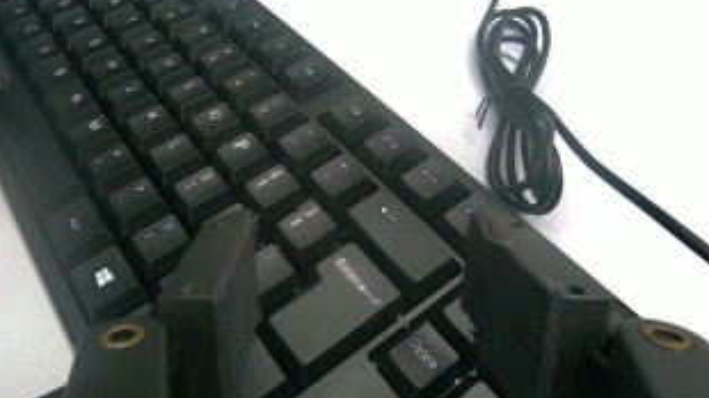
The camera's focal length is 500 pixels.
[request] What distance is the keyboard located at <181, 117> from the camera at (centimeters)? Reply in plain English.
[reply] The estimated depth of the keyboard located at <181, 117> from the camera is 18 centimeters.
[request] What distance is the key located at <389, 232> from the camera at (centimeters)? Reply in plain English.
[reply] The estimated depth of the key located at <389, 232> from the camera is 15 centimeters.
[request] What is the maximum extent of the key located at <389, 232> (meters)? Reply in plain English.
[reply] The actual length of the key located at <389, 232> is close to 0.03 meters.
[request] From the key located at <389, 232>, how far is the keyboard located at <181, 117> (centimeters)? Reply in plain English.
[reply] The real-world distance between the key located at <389, 232> and the keyboard located at <181, 117> is approximately 9 centimeters.
